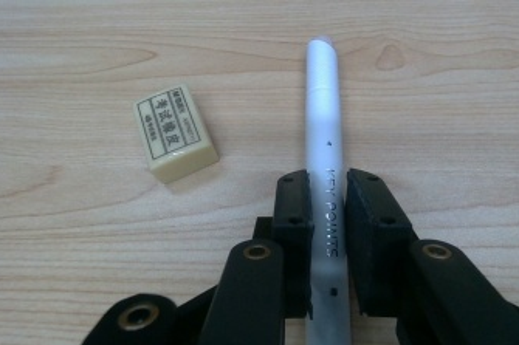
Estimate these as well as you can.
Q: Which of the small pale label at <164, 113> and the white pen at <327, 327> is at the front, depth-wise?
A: the white pen
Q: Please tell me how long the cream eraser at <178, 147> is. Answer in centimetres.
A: 3.3 cm
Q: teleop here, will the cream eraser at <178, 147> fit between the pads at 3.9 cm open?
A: yes
